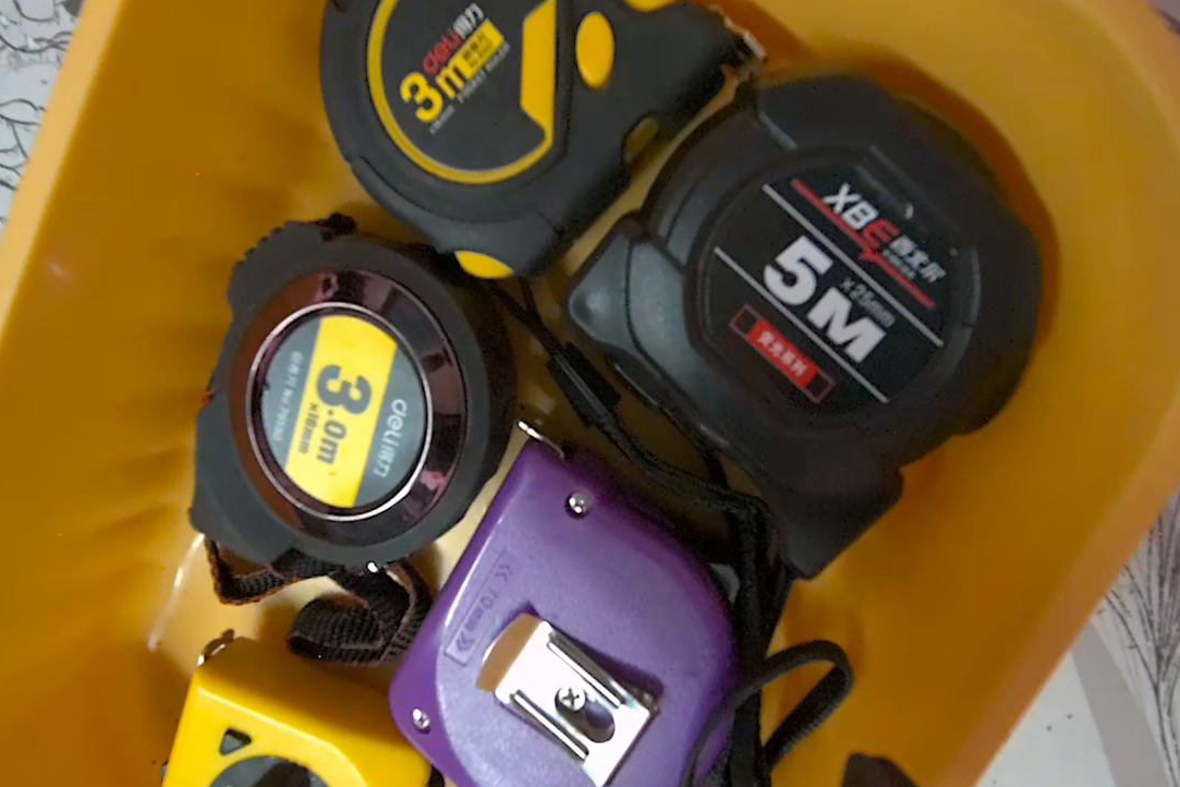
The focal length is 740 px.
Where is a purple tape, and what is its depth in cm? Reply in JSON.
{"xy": [558, 653], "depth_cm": 14.2}
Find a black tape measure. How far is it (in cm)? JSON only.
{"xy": [829, 289], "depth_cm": 12.1}
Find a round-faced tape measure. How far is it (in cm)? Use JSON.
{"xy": [342, 415], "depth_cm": 13.7}
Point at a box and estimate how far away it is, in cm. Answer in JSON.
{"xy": [26, 539], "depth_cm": 14.4}
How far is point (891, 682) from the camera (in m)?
0.13
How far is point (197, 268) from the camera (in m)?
0.15
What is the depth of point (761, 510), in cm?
14.8
